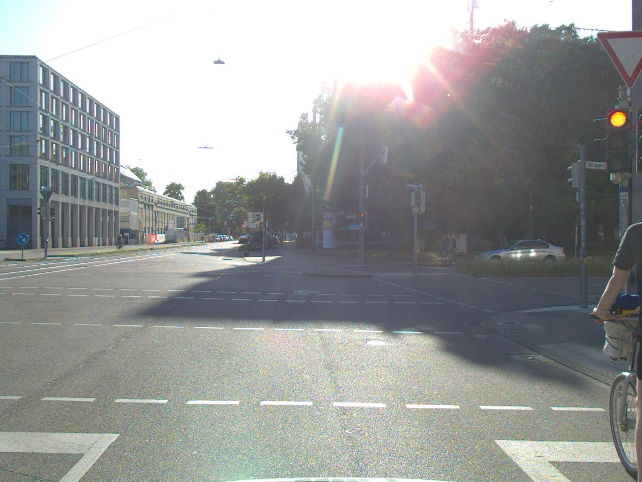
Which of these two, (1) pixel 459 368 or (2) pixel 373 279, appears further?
(2) pixel 373 279

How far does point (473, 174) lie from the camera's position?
4257 cm

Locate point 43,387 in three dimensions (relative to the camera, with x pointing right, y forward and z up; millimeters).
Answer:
(-2840, 6613, -1428)

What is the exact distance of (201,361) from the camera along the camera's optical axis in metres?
8.30

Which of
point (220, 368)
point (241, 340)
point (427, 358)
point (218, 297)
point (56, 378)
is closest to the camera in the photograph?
point (56, 378)

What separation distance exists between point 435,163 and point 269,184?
35.0 meters

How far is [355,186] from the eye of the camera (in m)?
48.7

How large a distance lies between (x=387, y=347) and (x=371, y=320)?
2.93 m

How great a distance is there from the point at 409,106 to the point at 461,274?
23490 millimetres

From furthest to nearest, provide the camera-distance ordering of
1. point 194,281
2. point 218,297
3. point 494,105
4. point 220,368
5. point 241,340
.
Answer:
point 494,105 > point 194,281 > point 218,297 > point 241,340 > point 220,368

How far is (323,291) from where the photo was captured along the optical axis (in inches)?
744

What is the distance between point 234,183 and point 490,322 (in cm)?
6764

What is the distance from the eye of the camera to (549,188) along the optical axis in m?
43.2

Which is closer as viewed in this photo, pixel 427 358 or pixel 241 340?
pixel 427 358

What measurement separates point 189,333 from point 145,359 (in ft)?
7.53

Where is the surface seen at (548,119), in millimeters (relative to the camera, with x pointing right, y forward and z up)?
(15195, 43464, 7766)

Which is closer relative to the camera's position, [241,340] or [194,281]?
[241,340]

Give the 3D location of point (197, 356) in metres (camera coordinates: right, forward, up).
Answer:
(-1.65, 8.62, -1.46)

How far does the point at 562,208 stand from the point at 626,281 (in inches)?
1578

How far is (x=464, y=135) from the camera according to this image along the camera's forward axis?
1688 inches

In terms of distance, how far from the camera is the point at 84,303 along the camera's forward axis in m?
14.6

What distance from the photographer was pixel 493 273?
80.0ft

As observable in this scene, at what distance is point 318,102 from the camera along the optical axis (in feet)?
168
